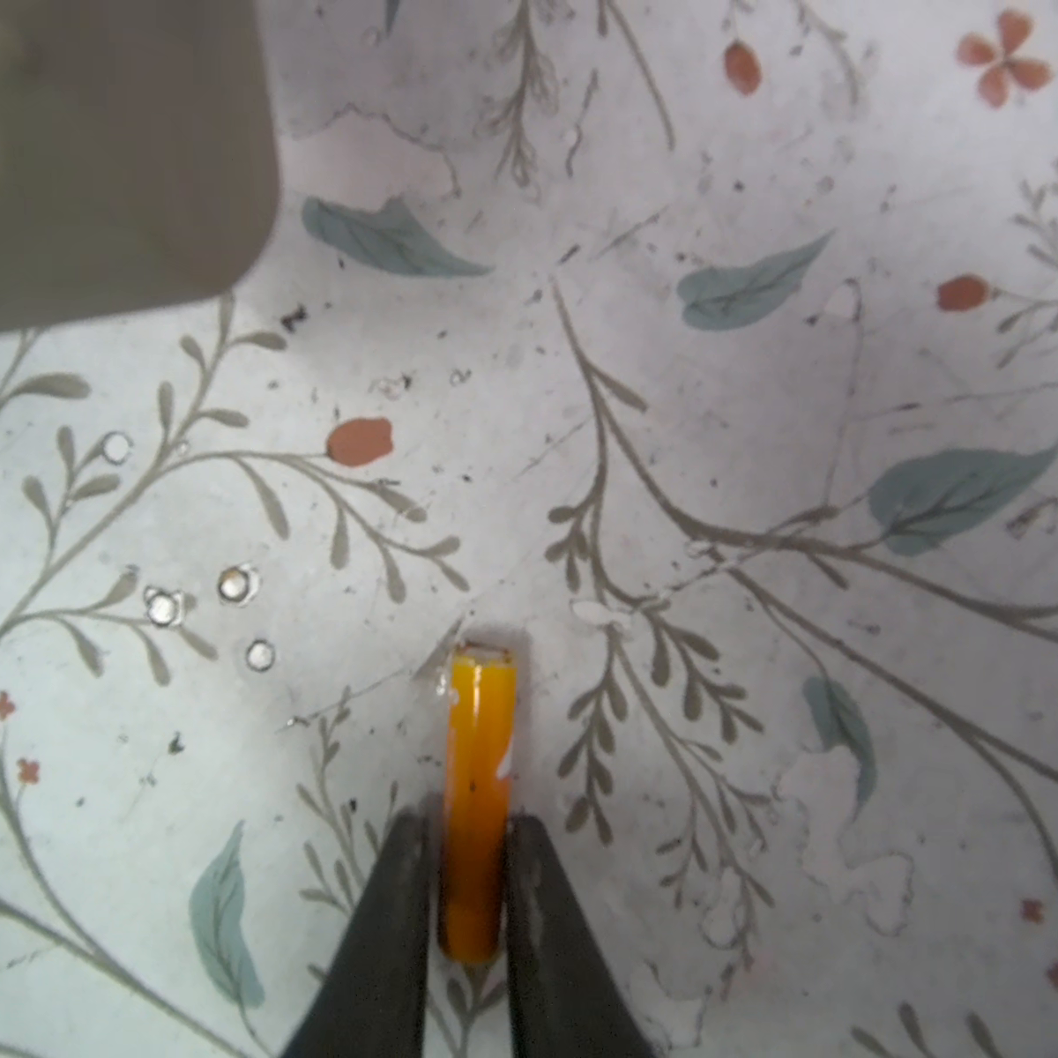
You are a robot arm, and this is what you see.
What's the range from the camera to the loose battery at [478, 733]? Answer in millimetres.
90

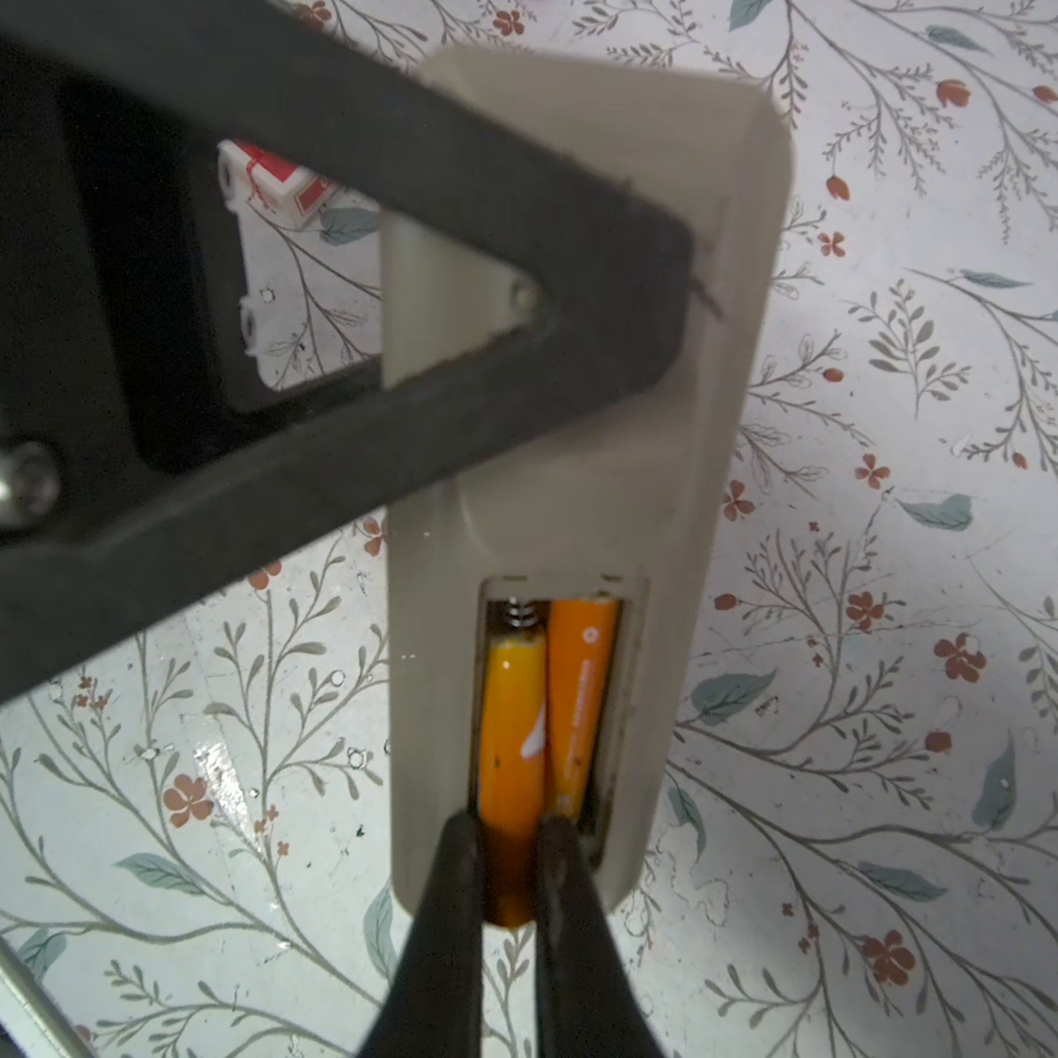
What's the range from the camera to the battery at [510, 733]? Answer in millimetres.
88

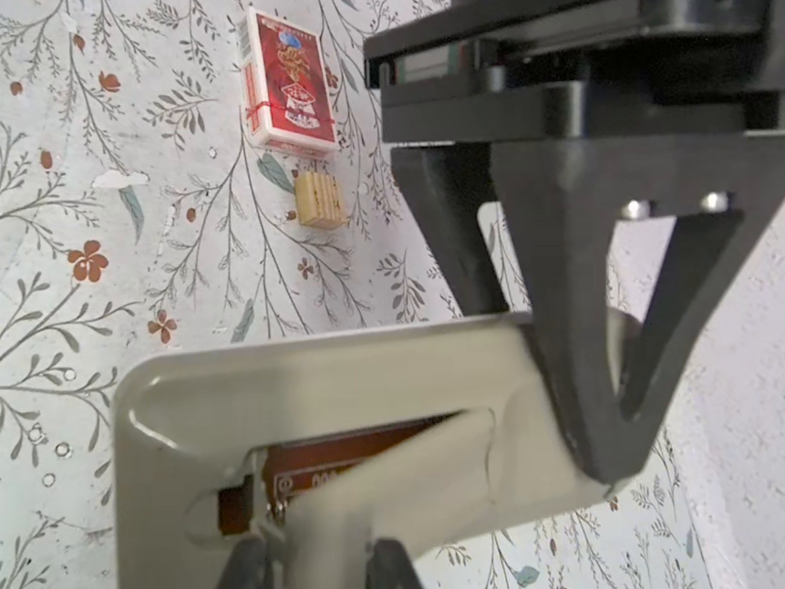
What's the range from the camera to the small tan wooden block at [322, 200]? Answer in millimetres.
391

